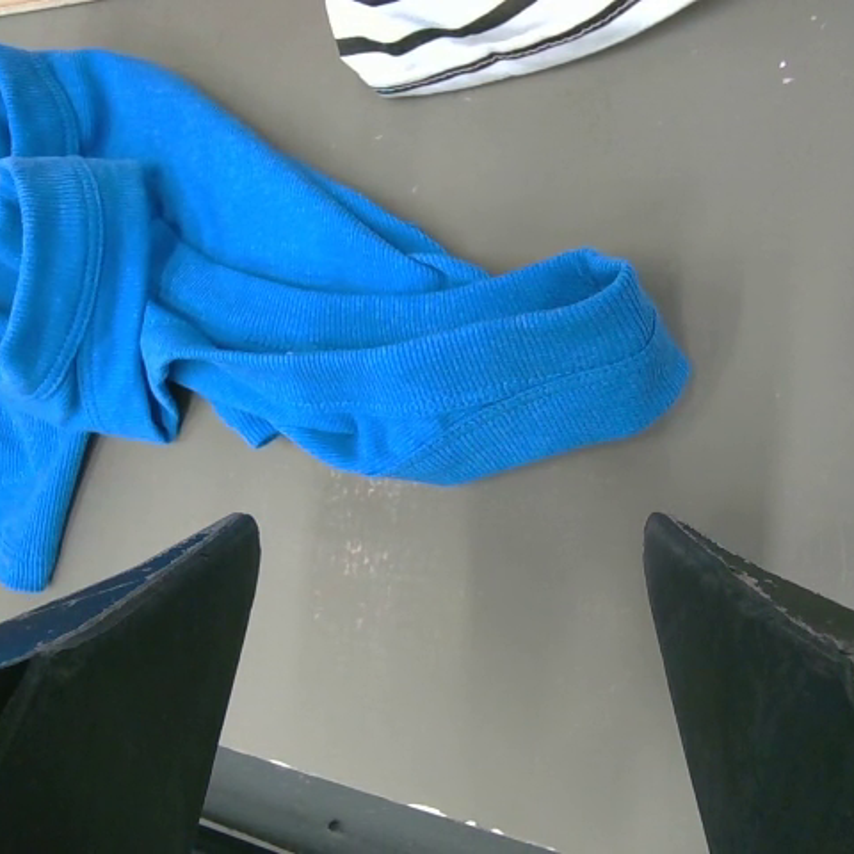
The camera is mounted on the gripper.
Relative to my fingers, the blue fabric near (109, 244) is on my left.
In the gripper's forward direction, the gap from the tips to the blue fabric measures 12.1 centimetres.
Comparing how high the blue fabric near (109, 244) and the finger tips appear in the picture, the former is higher.
